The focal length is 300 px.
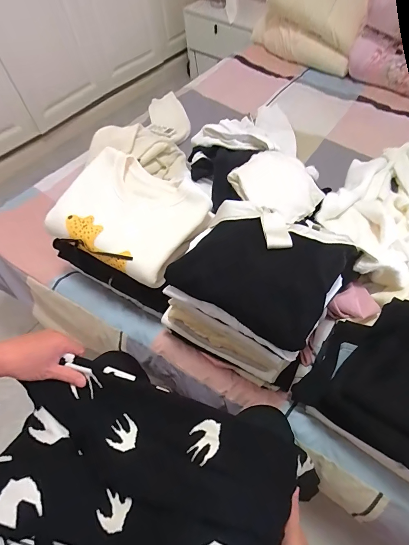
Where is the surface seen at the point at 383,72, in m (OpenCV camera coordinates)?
(0.743, -0.811, 1.257)

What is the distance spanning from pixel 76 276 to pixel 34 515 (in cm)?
52.6

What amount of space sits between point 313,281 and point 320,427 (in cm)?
29.0

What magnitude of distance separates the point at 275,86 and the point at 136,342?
4.528ft

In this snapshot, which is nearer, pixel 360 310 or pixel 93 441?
pixel 93 441

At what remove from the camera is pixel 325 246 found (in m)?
0.528

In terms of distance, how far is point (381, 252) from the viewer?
685mm

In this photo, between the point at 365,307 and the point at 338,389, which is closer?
the point at 338,389

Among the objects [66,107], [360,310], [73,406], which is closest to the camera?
[73,406]

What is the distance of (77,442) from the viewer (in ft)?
1.430

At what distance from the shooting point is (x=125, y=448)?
1.364 feet

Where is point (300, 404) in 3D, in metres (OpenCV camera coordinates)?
(0.196, 0.270, 0.571)

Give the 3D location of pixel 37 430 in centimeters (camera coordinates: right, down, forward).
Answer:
(-23.5, 23.1, 44.9)

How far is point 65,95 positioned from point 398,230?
1.668 metres

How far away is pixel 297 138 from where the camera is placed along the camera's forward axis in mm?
1134

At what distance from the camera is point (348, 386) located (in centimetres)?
47.1

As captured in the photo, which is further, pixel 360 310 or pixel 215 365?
pixel 360 310

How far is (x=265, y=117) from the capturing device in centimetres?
122.5

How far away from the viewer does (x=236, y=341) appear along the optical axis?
54.1cm

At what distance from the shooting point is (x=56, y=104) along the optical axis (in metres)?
1.677

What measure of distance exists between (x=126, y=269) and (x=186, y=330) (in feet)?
0.534

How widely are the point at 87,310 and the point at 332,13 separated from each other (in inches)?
57.80

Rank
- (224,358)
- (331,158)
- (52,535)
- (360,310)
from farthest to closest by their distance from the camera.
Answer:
(331,158) > (360,310) > (224,358) > (52,535)
